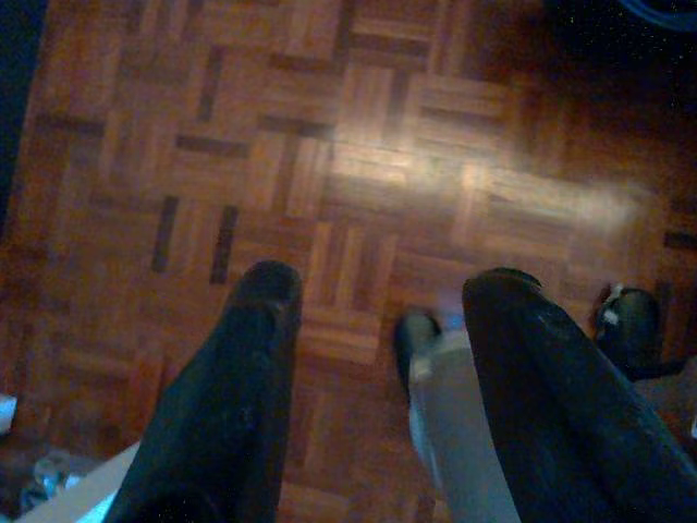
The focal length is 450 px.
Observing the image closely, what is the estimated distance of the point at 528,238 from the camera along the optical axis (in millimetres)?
658

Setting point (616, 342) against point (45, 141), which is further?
point (45, 141)

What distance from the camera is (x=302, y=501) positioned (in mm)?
671

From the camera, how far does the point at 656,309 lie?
2.073 ft

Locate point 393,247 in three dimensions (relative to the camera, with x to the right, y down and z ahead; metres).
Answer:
(0.071, -0.023, 0.672)

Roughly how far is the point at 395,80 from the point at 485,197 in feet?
0.756

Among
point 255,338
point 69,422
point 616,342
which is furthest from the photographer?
point 69,422

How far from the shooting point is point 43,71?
2.397 feet

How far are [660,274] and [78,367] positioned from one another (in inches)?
36.06

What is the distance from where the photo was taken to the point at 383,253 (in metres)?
0.672

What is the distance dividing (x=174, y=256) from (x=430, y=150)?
43.8cm

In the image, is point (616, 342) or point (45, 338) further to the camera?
point (45, 338)

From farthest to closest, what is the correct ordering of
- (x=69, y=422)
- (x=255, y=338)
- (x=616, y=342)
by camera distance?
(x=69, y=422)
(x=616, y=342)
(x=255, y=338)

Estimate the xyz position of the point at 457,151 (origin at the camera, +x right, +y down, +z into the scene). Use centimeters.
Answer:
(17.1, -17.1, 67.1)

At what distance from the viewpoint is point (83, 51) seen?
725 mm

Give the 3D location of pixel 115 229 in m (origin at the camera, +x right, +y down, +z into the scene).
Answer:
(-0.376, -0.055, 0.713)

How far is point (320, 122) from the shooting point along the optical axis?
0.688m

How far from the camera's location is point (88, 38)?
72.5 centimetres

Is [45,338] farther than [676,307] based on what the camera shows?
Yes

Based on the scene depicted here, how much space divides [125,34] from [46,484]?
0.725 metres

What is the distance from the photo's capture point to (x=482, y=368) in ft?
0.311

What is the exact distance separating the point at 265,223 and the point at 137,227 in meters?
0.211

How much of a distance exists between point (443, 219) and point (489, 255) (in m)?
0.088
